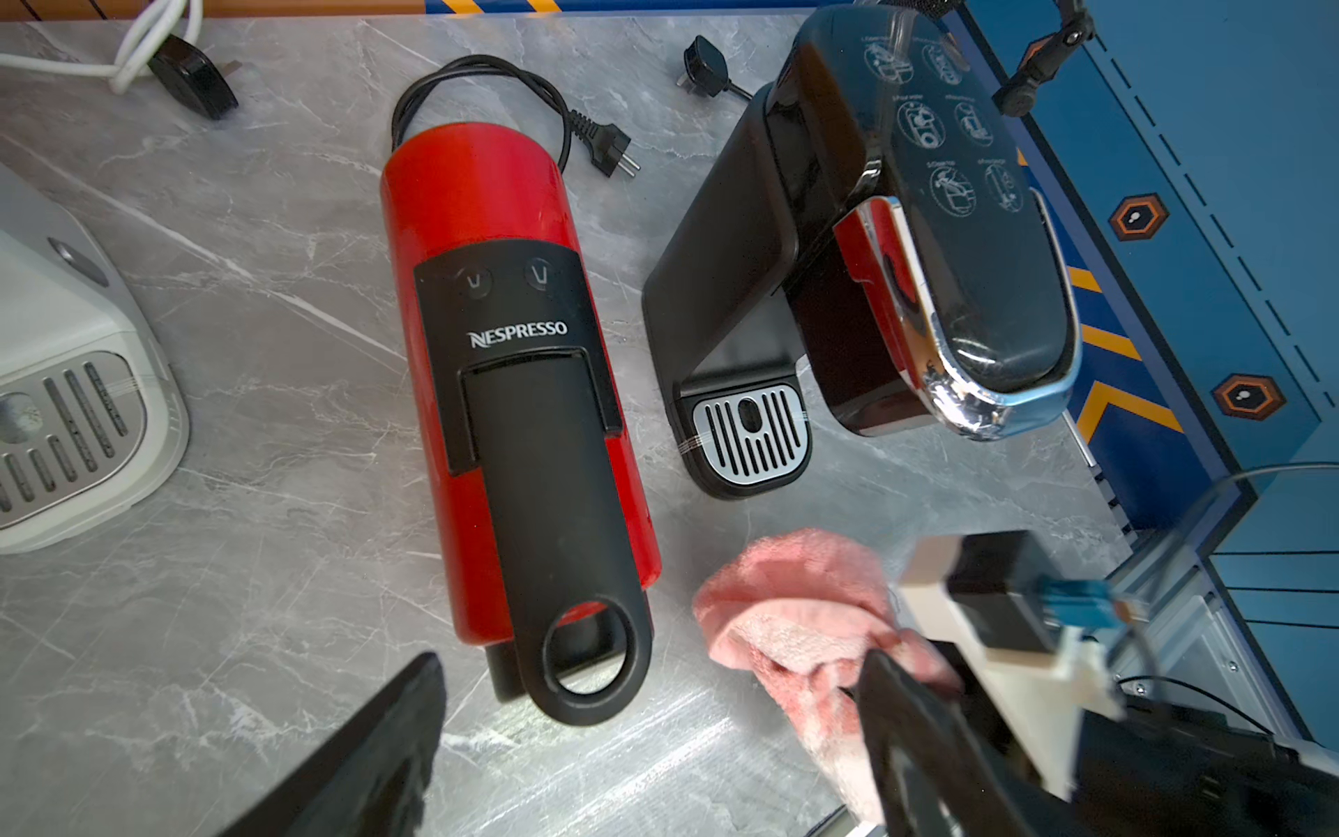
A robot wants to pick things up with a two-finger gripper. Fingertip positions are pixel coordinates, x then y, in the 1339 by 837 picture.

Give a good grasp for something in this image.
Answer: [[676, 92], [735, 77]]

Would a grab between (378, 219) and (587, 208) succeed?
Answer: No

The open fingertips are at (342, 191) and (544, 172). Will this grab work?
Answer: No

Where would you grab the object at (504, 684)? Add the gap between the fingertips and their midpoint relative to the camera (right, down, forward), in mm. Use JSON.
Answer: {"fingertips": [[387, 427], [624, 380]], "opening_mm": 90, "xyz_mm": [-54, -3, 183]}

